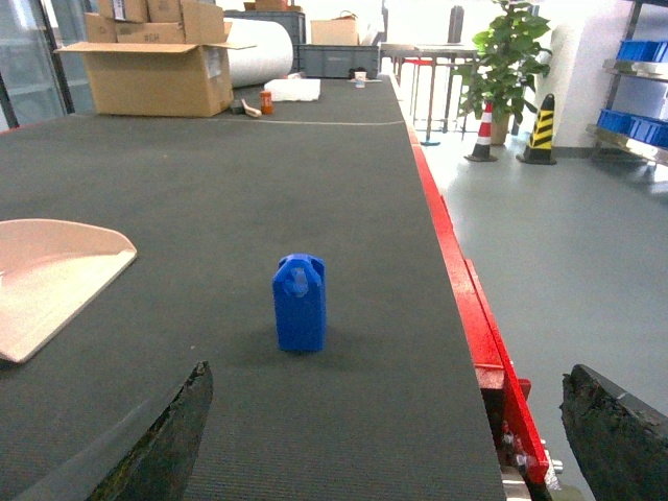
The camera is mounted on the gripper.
Q1. how far away is the tray seen at (52,277) from the camera in this shot
Measure in cm. Roughly is fine. Number only.
A1. 54

Q2. Range to the point at (80,459)? Measure in cm. Roughly is fine. Number only.
A2. 7

Q3. What distance separates the point at (506,398) from the camera? Measure in cm. Roughly is fine. Number only.
A3. 39

Q4. How far away does the point at (133,238) sit from the point where this was shot? Measure in cm. Roughly is fine. Number only.
A4. 66

